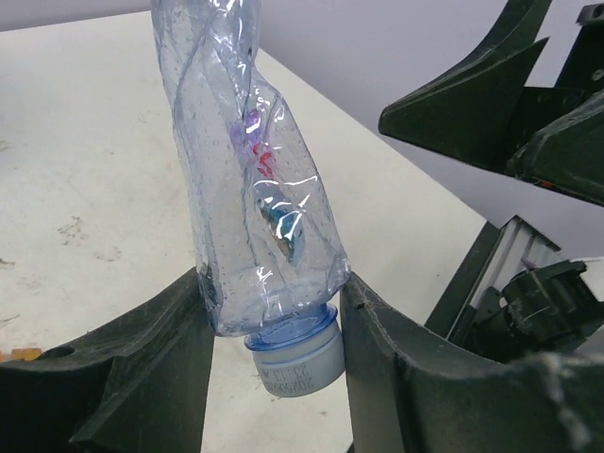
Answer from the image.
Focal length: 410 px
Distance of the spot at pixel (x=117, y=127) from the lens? around 0.530 m
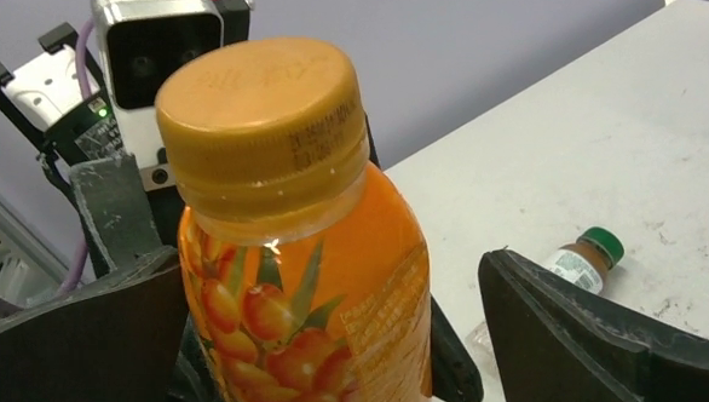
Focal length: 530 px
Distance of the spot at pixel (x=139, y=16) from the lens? around 0.175 m
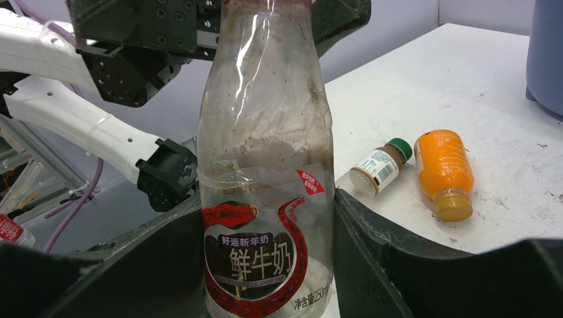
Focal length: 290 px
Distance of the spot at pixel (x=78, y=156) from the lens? around 0.644 m
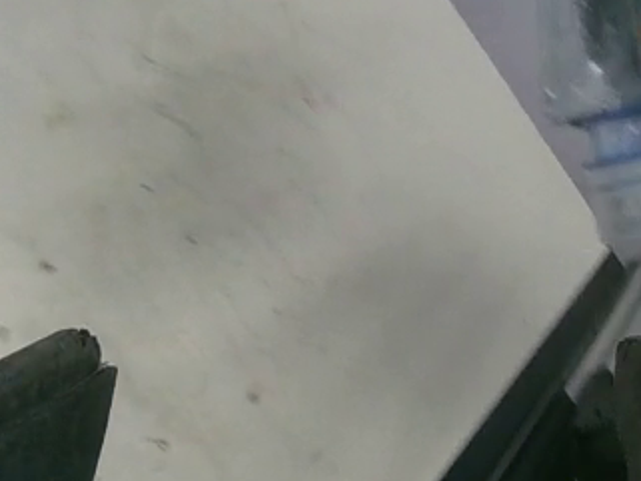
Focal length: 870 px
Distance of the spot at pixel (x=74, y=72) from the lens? around 0.420 m
